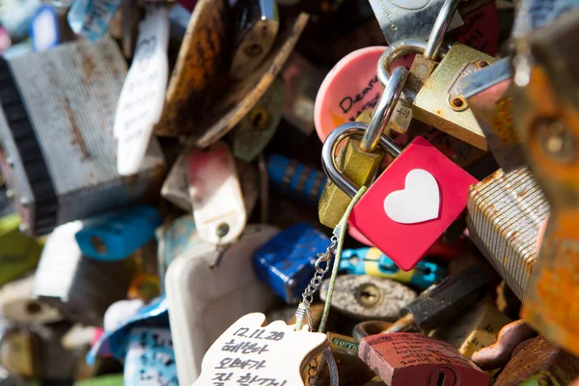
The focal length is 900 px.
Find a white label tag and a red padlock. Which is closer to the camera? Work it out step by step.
White label tag: at (143, 92), depth ~ 42.7 cm
Red padlock: at (403, 196), depth ~ 34.2 cm
Comparison: 34.2 < 42.7
Closer to the camera: red padlock
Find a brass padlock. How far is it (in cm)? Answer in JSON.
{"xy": [363, 151], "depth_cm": 34.9}
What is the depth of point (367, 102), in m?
0.376
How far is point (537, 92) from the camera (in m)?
0.241
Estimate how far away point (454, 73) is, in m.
0.339
